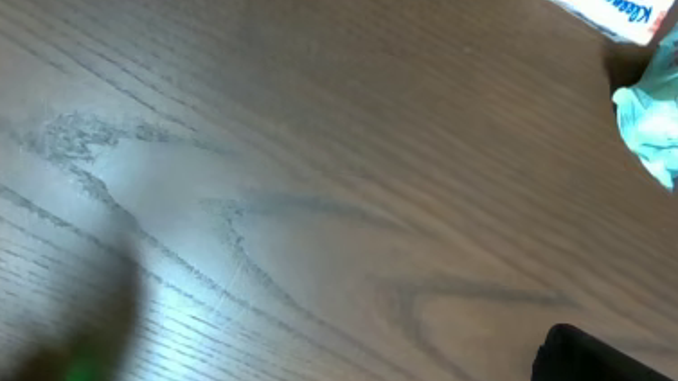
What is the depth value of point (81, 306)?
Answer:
32.0 cm.
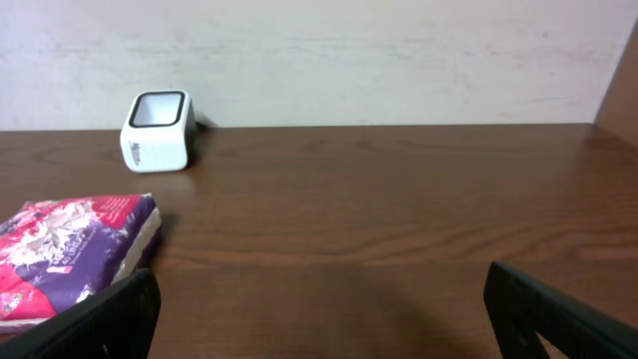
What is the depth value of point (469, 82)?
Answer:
57.6 cm.
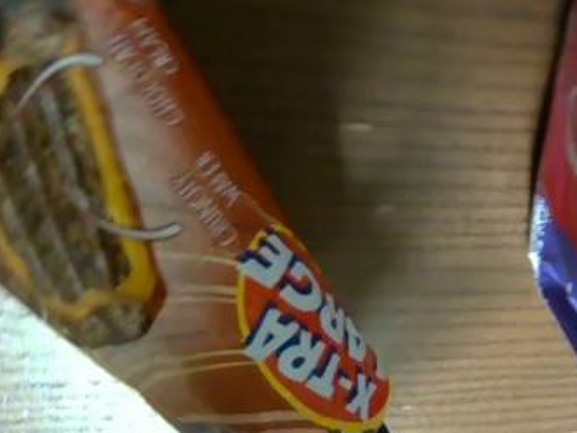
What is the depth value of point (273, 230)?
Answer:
6.1 cm.
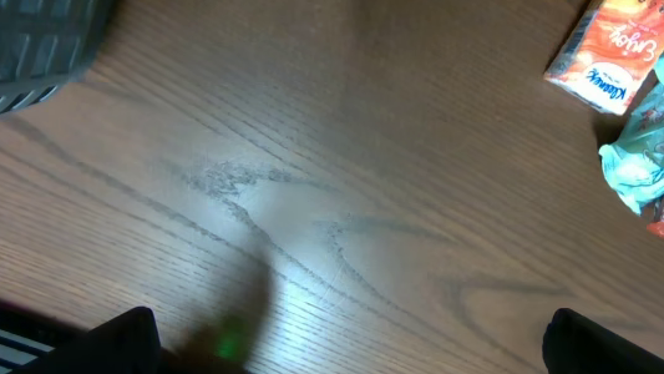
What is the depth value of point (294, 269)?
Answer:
32.9 cm.
